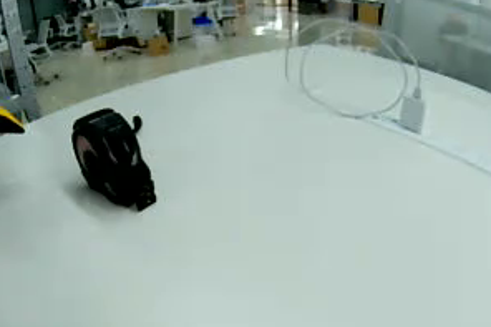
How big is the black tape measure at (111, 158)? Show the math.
Physical size ~ 9.5 cm
Opposite edges: (103, 110), (120, 205)
Size in pixels = sqrt((120 - 103)**2 + (205 - 110)**2) = 97 px
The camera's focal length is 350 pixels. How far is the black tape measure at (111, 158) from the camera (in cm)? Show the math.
Distance from the camera = focal length * physical size / size in pixels = 350 * 9.5 / 97 = 34.3 cm
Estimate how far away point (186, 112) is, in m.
0.531
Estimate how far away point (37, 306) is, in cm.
24.4
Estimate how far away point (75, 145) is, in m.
0.353
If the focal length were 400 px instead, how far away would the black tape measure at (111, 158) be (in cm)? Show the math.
Distance from the camera = focal length * physical size / size in pixels = 400 * 9.5 / 97 = 39.2 cm
